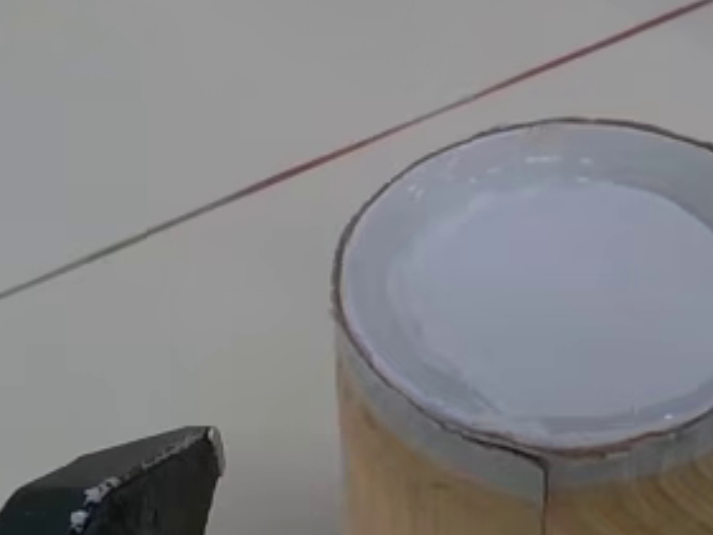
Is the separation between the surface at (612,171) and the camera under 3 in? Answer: no
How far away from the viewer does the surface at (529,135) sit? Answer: ~12.7 cm
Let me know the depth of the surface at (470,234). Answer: ~11.8 cm
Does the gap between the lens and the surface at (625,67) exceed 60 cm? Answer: no
